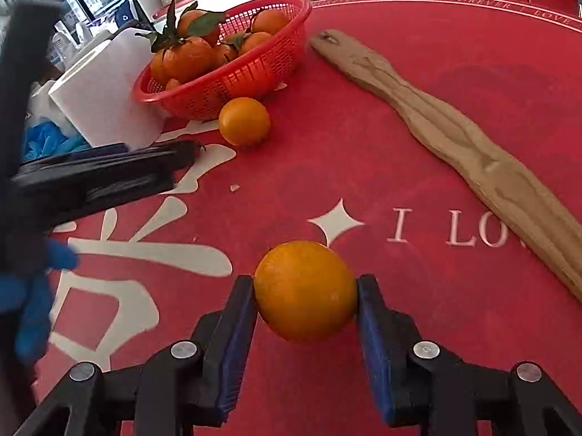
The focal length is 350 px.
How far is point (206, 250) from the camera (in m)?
0.19
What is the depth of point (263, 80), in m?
0.24
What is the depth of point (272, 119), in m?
0.25
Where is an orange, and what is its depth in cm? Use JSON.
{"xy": [306, 293], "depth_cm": 10.4}
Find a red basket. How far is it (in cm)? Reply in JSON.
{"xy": [266, 66], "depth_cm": 23.7}
